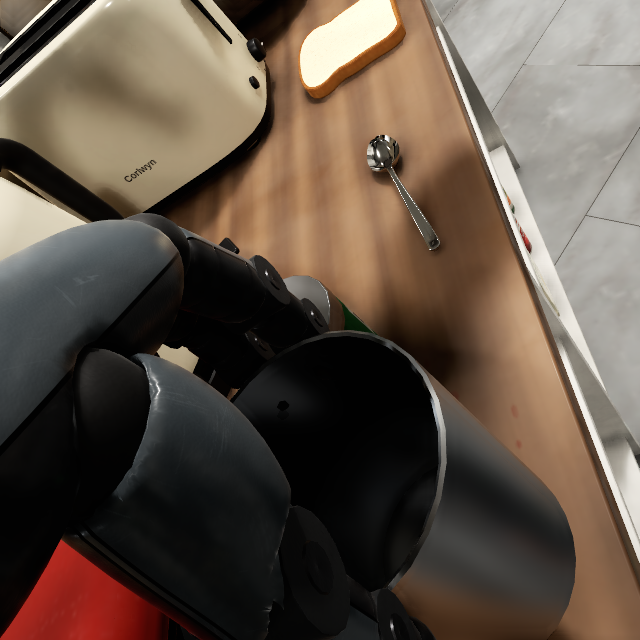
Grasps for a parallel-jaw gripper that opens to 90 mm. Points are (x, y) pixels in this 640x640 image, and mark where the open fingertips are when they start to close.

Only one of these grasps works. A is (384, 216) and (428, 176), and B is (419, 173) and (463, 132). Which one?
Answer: A

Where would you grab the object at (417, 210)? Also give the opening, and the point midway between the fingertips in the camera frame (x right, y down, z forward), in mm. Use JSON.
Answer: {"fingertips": [[392, 207], [424, 186]], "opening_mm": 28, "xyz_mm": [66, -93, 463]}

